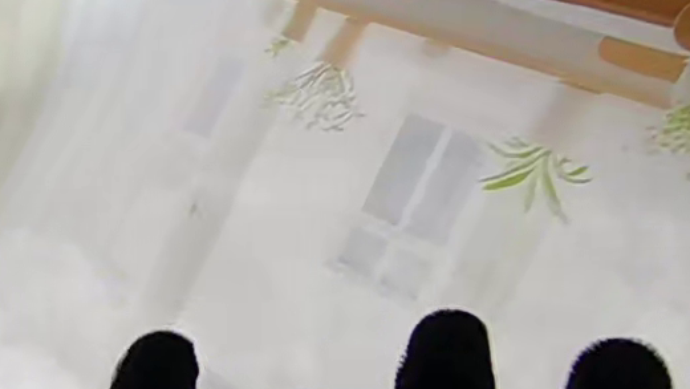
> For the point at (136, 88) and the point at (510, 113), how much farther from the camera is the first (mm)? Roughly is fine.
~141 millimeters.
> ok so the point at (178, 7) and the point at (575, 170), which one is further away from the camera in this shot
The point at (178, 7).
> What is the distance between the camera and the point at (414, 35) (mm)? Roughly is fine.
~667 millimeters.
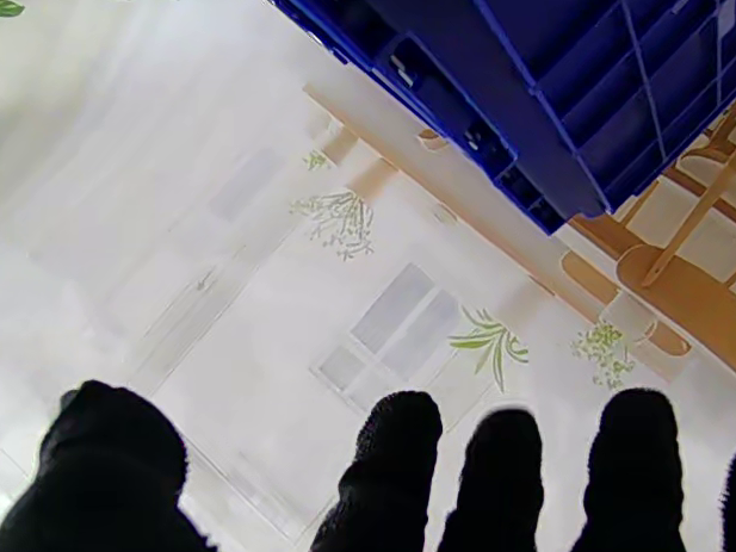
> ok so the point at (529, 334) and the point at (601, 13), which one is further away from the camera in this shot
The point at (529, 334).
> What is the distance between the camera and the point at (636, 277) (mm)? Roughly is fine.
~605 millimeters.
